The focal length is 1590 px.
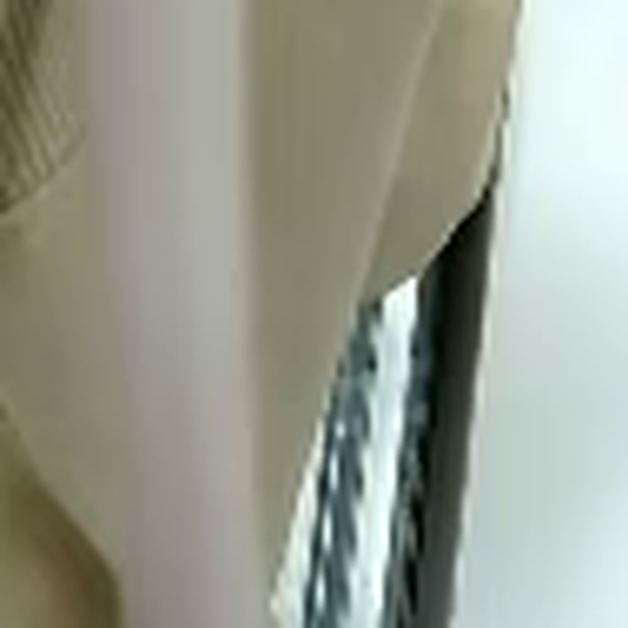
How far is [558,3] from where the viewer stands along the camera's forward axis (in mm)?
351

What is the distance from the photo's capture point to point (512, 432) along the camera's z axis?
1.085ft

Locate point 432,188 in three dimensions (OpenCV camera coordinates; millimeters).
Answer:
(20, -21, 276)

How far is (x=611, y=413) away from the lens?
34.0cm

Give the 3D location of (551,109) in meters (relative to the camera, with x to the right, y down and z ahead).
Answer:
(0.050, -0.042, 0.346)

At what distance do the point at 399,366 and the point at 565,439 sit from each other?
3.9cm

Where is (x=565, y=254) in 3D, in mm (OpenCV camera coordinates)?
(52, -12, 342)

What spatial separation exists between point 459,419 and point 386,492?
2.2 cm

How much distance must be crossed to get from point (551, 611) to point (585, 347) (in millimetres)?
56

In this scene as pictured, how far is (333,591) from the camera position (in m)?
0.313

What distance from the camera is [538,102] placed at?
34.5cm

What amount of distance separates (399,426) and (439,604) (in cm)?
3.7

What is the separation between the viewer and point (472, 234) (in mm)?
336

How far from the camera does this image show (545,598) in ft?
1.073

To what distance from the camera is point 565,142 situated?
346 millimetres

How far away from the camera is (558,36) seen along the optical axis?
0.350 metres
